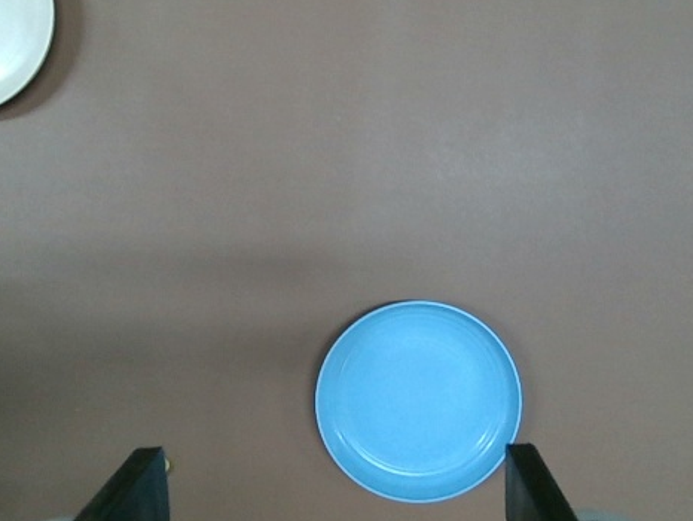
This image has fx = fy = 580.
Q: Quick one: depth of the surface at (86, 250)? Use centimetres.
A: 59.0 cm
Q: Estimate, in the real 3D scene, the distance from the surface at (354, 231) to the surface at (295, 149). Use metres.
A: 0.099 m
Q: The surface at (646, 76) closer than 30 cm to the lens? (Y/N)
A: N
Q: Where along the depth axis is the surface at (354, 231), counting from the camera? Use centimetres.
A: 56.9 cm
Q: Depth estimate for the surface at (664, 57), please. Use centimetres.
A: 53.3 cm
